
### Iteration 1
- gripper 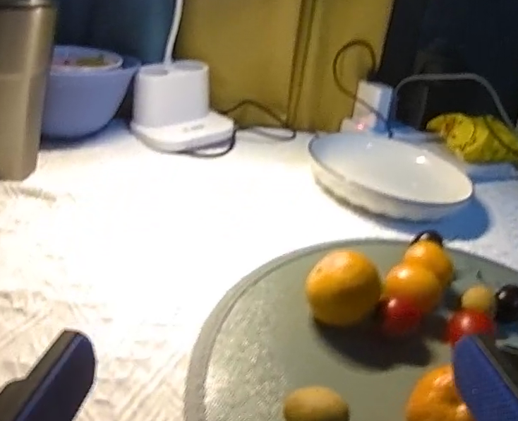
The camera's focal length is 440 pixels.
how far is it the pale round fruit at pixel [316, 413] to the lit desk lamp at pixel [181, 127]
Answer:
~37.0 cm.
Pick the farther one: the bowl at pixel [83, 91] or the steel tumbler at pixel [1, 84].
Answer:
The bowl.
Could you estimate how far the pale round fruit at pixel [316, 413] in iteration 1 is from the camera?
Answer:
~16.1 cm.
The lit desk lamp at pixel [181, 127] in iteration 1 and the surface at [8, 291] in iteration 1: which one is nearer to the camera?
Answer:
The surface at [8, 291] in iteration 1.

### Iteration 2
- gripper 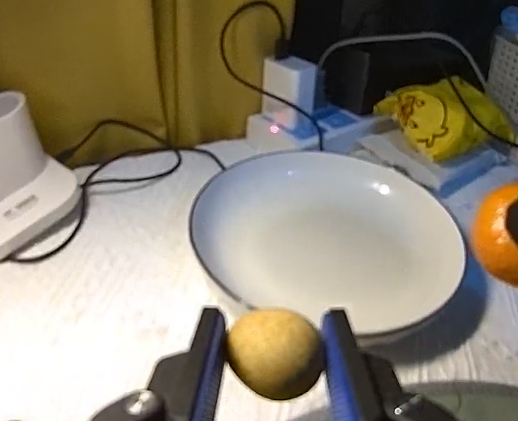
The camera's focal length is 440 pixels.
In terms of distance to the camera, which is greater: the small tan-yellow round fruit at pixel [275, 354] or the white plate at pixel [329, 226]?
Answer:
The white plate.
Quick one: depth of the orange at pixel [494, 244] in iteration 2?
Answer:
~15.0 cm.
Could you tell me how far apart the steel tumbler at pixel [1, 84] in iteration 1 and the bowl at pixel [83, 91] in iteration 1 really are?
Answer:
~10.7 cm.

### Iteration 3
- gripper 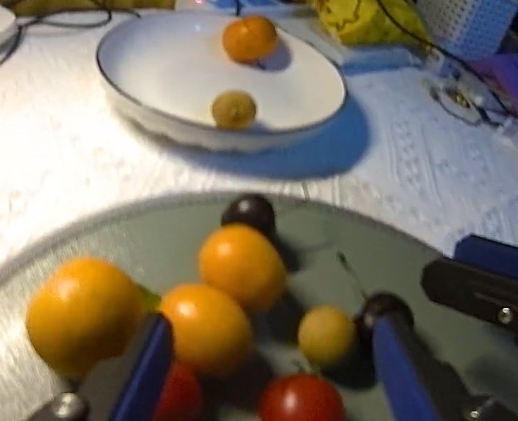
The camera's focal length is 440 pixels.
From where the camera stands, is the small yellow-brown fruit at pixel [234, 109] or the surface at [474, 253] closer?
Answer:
The surface at [474, 253].
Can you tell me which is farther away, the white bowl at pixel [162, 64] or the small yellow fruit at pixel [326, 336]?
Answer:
The white bowl.
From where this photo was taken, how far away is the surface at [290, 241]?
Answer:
~21.9 cm.
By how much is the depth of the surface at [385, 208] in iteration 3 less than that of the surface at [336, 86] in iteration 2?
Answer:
15.0 cm.
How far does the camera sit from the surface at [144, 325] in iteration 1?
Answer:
~22.2 cm.

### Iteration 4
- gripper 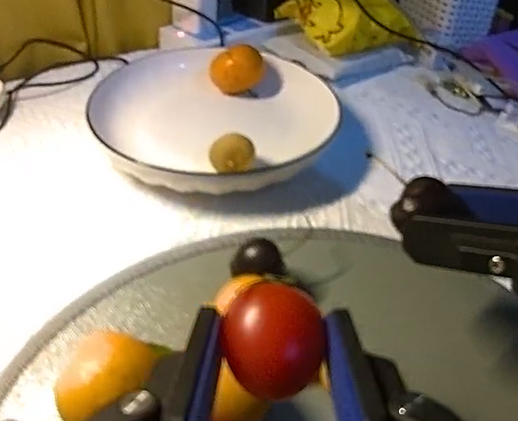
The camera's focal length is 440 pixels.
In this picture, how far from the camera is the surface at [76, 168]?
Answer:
~27.1 cm.
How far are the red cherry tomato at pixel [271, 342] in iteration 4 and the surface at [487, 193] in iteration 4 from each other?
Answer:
~10.9 cm.
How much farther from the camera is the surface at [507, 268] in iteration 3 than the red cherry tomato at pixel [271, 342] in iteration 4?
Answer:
5.7 cm.
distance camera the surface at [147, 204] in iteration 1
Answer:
~33.7 cm.
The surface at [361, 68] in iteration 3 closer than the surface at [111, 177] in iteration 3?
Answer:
No.
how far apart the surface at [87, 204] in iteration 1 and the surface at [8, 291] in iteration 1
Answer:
~11.4 cm.
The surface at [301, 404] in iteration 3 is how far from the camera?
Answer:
~13.2 cm.
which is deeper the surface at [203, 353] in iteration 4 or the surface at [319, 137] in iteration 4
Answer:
The surface at [319, 137] in iteration 4.
